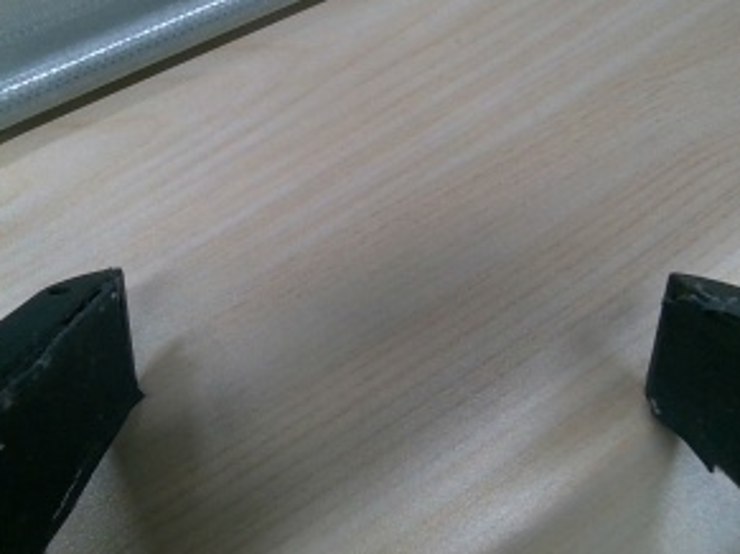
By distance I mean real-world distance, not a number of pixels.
| line length point (235, 181) to point (542, 74) | 78 millimetres |
| point (92, 6) distance from viewpoint | 136 millimetres |
| depth of point (670, 331) | 85 millimetres |
| closest to lens, point (522, 524) or point (611, 34) | Point (522, 524) |
| farther from lens, point (344, 387) or point (542, 74) | Point (542, 74) |
| 3D dist point (611, 34) to point (670, 331) | 92 millimetres |
| depth at point (235, 181) | 118 millimetres |
